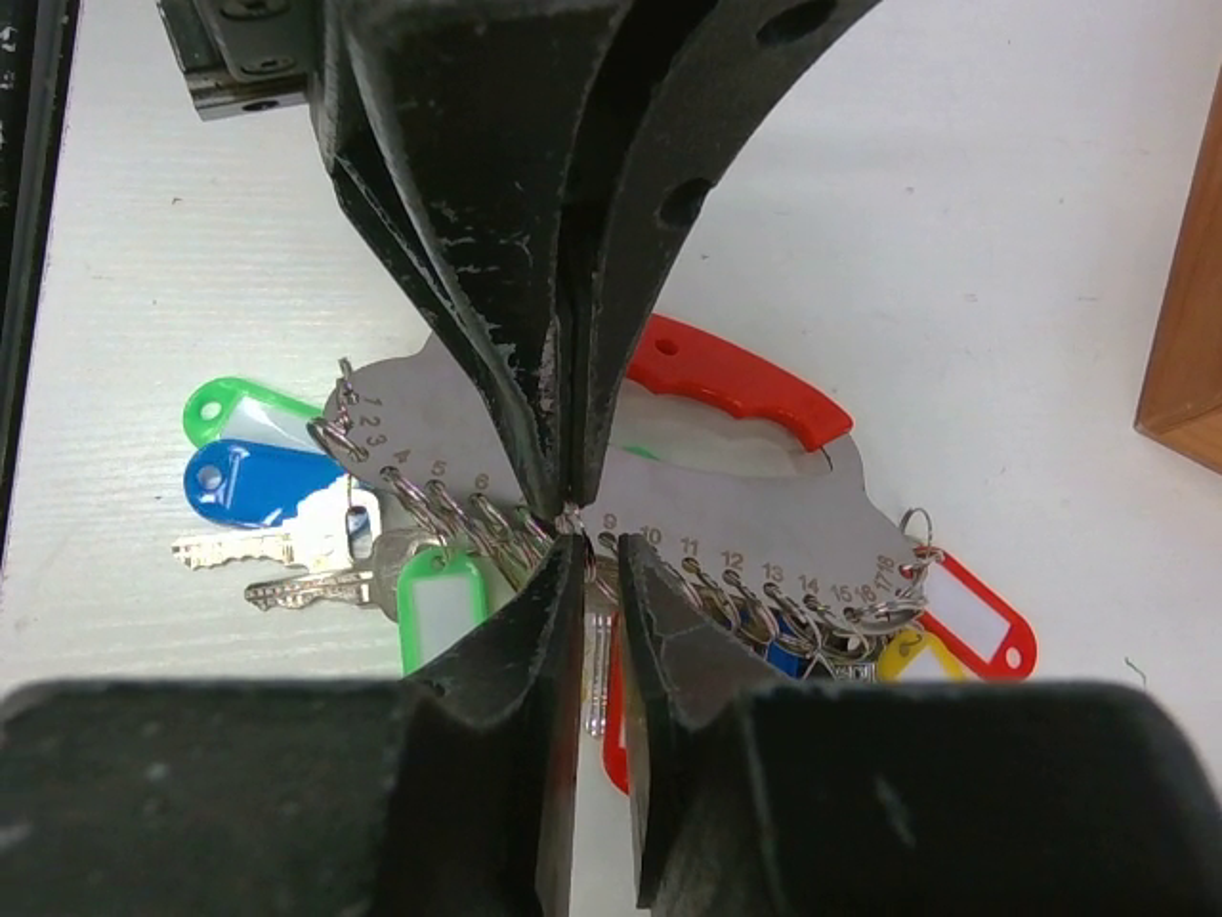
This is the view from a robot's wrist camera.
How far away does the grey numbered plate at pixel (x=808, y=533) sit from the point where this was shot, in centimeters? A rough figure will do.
Around 18 cm.
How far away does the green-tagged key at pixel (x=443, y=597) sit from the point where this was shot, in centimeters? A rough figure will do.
Around 19 cm.
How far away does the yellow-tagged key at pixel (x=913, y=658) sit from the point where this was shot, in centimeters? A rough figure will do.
Around 21 cm.
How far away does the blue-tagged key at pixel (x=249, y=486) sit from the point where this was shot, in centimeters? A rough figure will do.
Around 19 cm.
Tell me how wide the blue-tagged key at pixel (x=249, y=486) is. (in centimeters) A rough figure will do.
About 2 cm across.
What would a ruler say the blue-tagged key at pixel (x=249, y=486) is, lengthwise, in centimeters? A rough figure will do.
Best guess, 3 cm.
